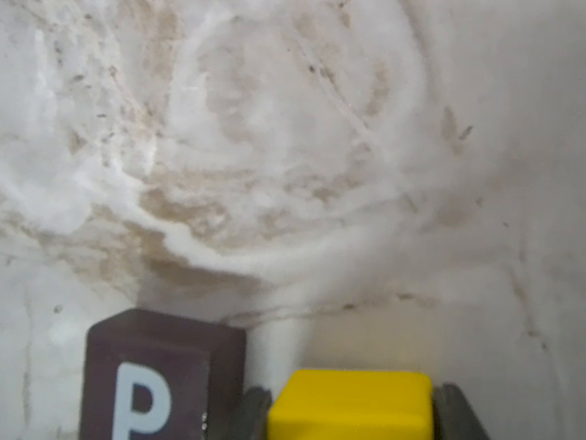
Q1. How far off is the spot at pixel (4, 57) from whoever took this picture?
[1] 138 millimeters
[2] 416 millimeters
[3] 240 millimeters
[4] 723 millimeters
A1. 1

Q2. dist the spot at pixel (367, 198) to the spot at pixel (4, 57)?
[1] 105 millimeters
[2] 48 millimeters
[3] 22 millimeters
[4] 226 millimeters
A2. 1

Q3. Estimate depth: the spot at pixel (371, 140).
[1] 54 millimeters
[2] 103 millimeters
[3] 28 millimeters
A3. 2

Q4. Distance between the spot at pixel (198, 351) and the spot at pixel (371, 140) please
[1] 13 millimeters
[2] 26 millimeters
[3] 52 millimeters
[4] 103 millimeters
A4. 3

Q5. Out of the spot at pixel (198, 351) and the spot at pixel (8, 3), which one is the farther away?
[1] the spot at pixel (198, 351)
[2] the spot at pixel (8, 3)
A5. 2

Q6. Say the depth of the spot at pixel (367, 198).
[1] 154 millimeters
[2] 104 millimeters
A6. 2

